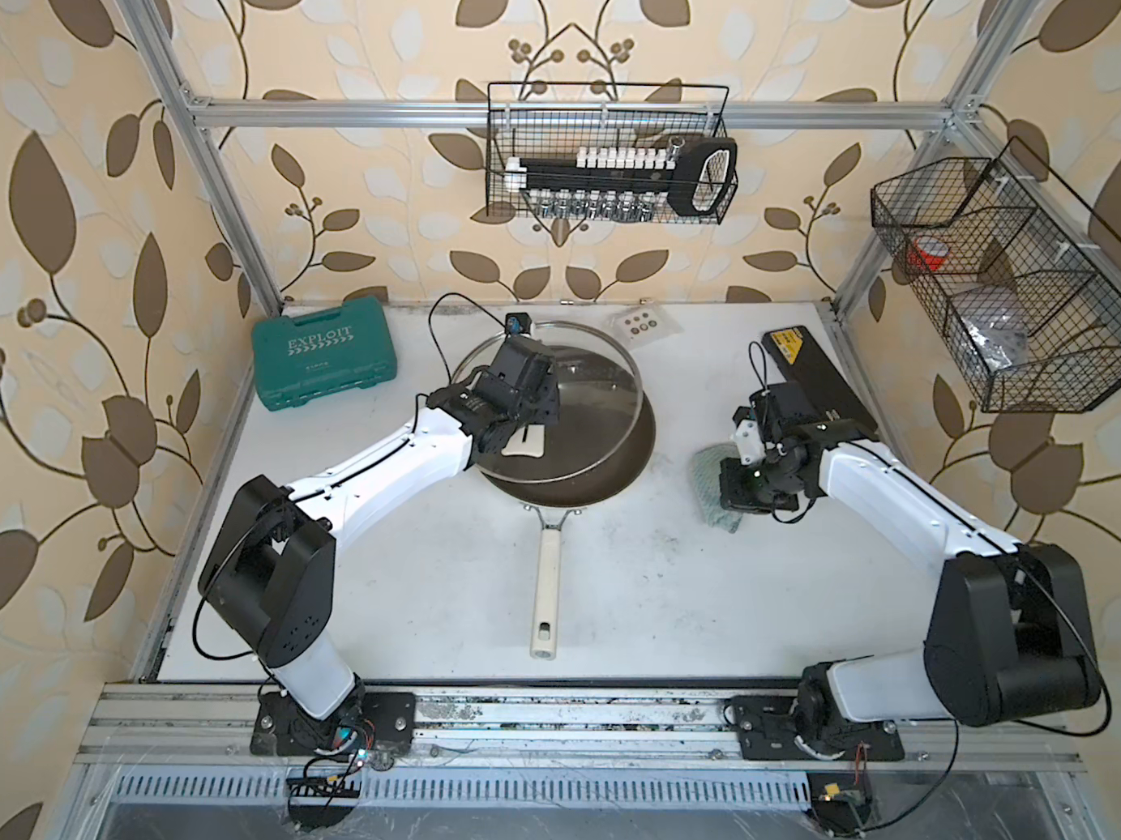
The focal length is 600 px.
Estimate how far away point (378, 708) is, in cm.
76.1
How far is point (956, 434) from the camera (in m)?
0.955
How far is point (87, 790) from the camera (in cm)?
71.0
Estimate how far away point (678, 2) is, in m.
0.826
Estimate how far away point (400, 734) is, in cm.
74.5
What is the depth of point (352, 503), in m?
0.487
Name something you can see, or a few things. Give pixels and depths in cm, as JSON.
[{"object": "clear plastic bag", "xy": [1000, 336], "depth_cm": 74.3}, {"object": "green plastic tool case", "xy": [307, 354], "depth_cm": 108.5}, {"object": "black socket set holder", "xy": [699, 175], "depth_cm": 85.3}]
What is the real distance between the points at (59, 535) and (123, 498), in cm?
13.0
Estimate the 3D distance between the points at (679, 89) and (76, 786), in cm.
123.4
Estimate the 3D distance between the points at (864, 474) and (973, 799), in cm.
47.7
